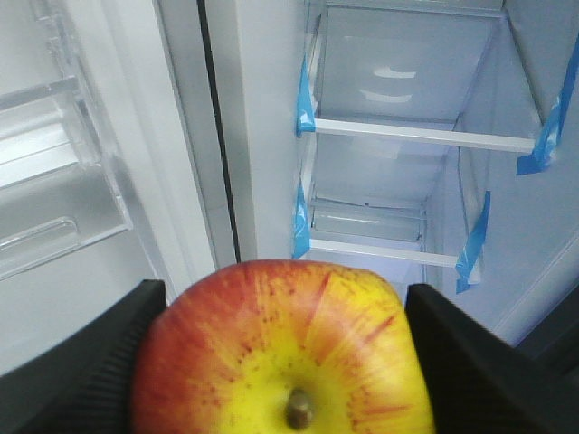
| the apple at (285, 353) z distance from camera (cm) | 9.0 |
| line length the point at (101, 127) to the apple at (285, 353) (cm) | 18.0 |
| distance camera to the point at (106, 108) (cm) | 21.7 |
